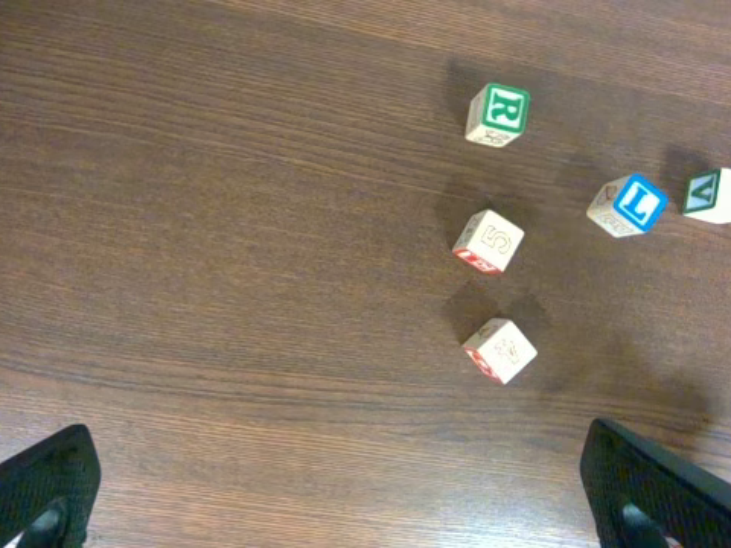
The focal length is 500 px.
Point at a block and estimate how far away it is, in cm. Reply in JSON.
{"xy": [628, 204], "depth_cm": 33.3}
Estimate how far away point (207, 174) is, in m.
0.335
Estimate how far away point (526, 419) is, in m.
0.350
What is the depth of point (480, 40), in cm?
36.0
